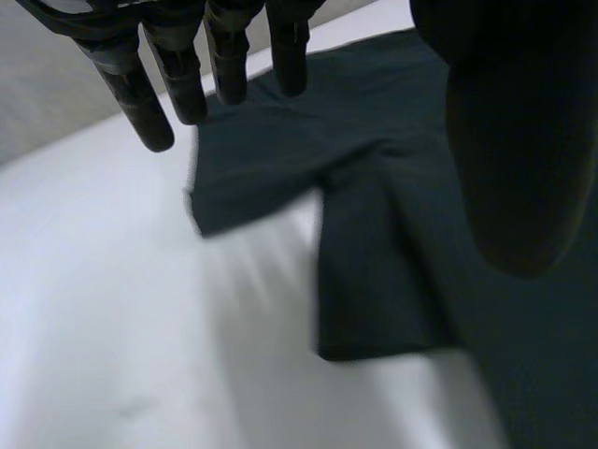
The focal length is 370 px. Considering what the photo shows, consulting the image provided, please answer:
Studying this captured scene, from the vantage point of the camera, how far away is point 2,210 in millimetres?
521

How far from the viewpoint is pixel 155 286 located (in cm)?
33.2

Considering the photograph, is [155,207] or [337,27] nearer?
[155,207]

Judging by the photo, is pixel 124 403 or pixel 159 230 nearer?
pixel 124 403

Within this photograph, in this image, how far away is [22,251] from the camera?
16.95 inches

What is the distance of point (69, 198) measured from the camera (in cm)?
48.7

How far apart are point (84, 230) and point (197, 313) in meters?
0.219

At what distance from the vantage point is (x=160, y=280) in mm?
335

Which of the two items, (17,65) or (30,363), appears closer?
(30,363)

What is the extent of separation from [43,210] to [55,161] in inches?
5.60

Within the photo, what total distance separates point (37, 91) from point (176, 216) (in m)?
0.419

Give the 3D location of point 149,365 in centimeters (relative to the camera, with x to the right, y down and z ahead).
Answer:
(-11.5, 10.5, 27.8)

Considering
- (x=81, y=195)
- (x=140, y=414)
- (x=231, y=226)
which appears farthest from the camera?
(x=81, y=195)

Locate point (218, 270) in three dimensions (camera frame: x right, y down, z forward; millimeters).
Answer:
(-72, 38, 325)

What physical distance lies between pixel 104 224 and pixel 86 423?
0.752 feet

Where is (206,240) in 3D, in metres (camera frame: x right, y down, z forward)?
(-0.090, 0.013, 0.354)

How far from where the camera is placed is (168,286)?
0.327 metres

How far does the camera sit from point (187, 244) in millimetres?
358

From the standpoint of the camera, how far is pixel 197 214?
1.245 feet

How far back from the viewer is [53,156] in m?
0.608

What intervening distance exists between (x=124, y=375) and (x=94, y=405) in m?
0.027

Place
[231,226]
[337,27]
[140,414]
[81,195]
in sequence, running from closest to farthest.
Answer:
[140,414] → [231,226] → [81,195] → [337,27]

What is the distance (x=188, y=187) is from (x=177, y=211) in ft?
0.129
